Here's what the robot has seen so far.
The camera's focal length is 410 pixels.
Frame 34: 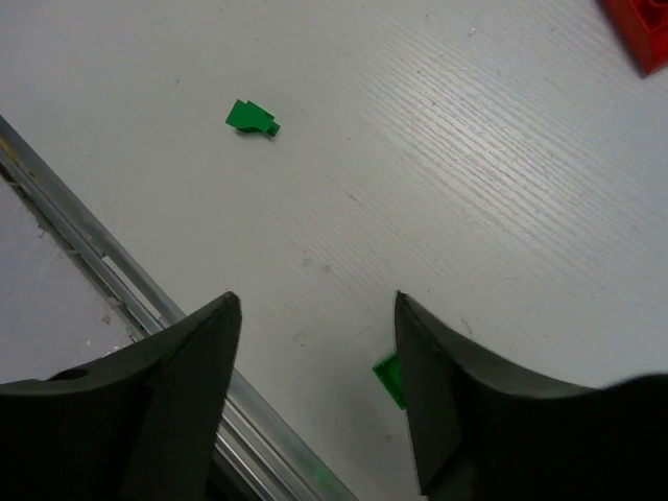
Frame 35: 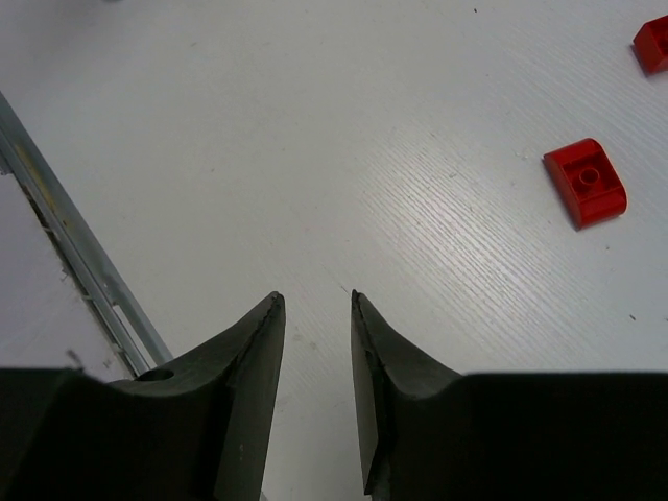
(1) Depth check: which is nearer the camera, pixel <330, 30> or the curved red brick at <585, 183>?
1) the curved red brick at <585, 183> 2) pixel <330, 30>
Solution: 1
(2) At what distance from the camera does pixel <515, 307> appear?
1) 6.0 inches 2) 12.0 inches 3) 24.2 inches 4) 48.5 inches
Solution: 2
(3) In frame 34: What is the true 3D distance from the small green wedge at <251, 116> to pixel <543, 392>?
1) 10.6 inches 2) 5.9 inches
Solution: 1
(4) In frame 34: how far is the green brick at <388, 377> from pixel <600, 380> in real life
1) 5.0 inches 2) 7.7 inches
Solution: 1
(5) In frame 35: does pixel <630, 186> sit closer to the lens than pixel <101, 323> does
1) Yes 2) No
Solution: 1
